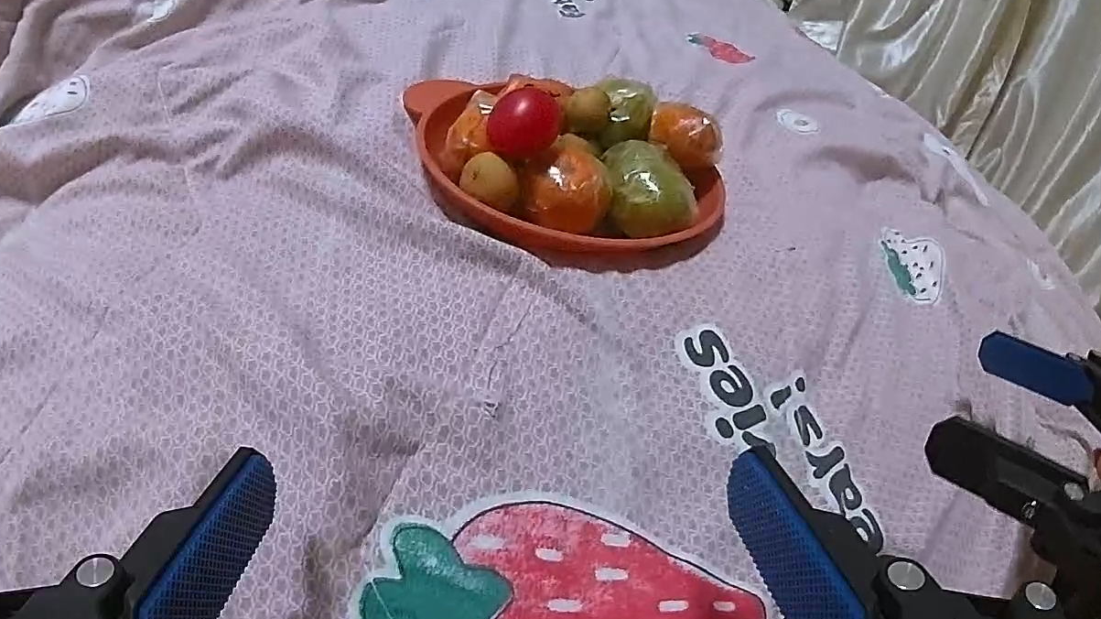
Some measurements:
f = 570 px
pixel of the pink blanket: (225, 267)
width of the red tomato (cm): 2.9
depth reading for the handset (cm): handset not found
